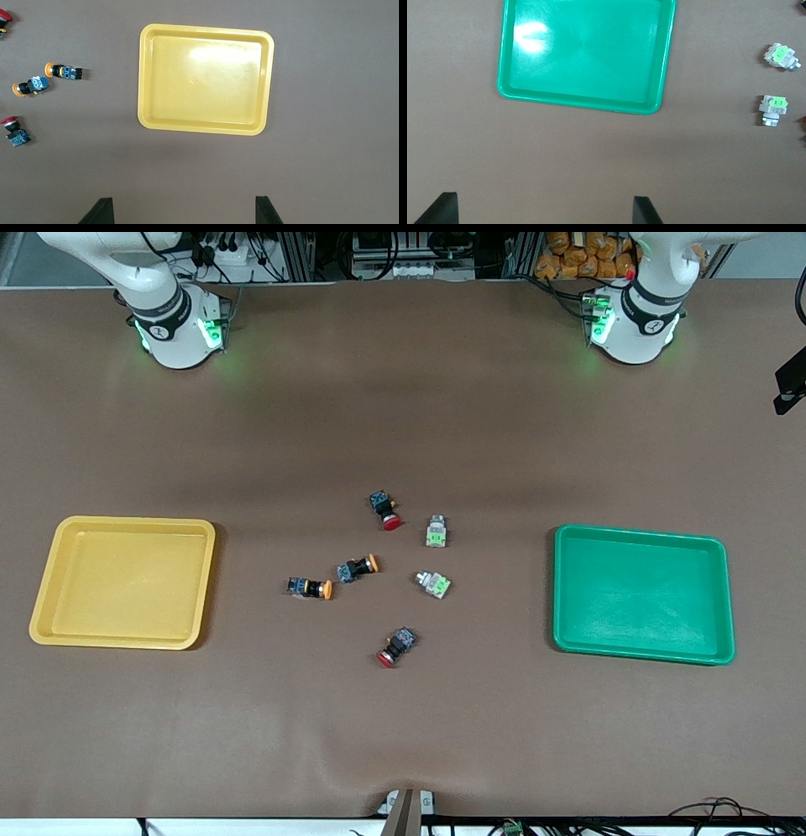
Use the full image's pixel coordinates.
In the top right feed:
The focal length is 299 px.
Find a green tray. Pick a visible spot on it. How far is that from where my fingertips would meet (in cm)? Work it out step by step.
Where the fingertips would meet: pixel (546, 213), depth ≈ 16.4 cm
Green tray: pixel (585, 43), depth ≈ 61.6 cm
Ahead = object depth - fingertip depth = 61.6 - 16.4 = 45.2 cm
Right of the fingertips ≈ 5.4 cm
Down from the fingertips ≈ -17.9 cm
Straight-line distance = sqrt(ahead^2 + right^2 + down^2) = sqrt(45.2^2 + 5.4^2 + (-17.9)^2) = 48.9 cm
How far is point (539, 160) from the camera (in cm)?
65.3
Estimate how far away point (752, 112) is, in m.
0.630
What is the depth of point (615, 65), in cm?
62.0
